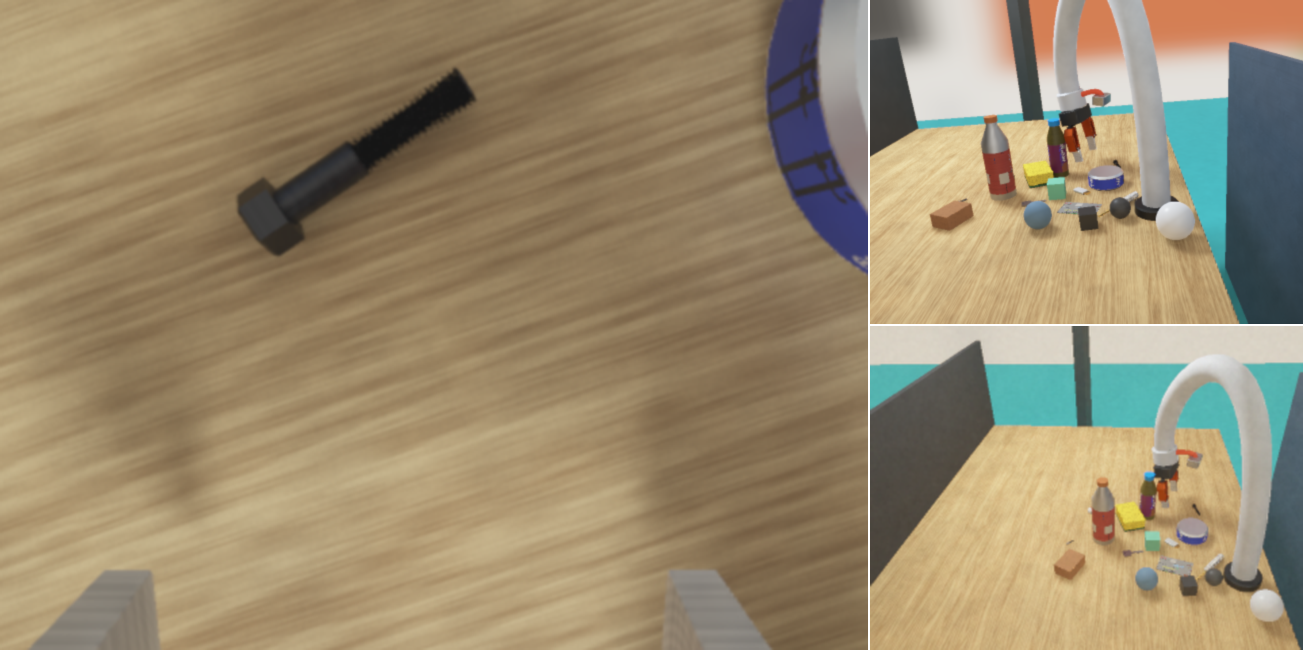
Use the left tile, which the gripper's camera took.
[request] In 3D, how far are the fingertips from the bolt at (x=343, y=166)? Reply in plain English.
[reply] Straight-line range from the fingertips to the bolt at (x=343, y=166): 0.084 m.
